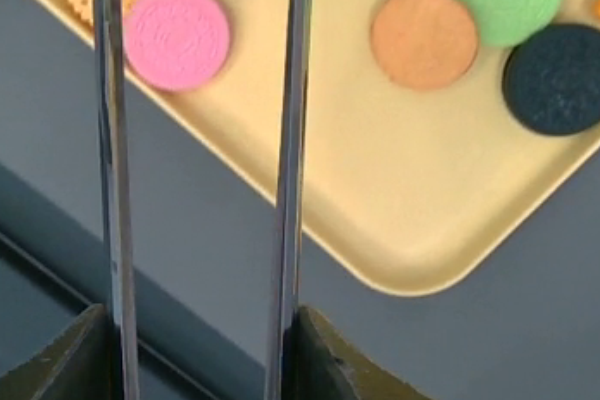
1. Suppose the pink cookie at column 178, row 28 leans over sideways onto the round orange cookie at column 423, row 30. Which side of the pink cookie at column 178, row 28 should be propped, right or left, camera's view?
right
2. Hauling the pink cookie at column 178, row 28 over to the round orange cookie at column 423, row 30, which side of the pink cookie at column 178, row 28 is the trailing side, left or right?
left
